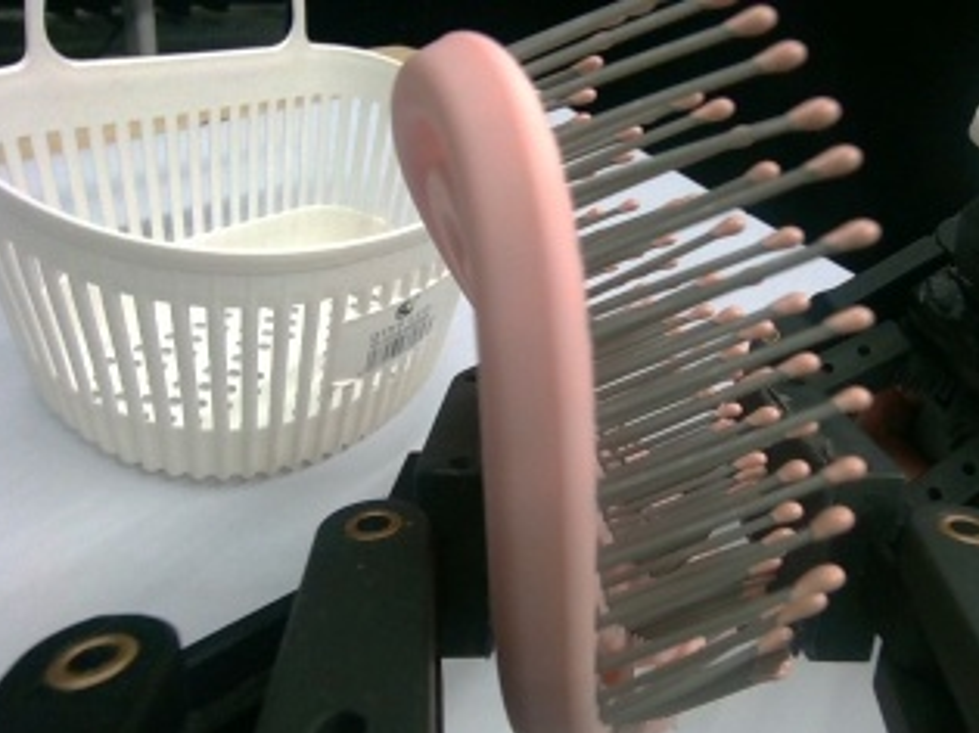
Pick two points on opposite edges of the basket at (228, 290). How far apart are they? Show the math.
True size: about 13.9 cm
Edges: (154, 60), (266, 473)
Size in pixels = sqrt((266 - 154)^2 + (473 - 60)^2) = 428 px
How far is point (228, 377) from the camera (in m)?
0.195
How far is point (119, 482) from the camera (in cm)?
22.0
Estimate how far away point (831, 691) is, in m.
0.247
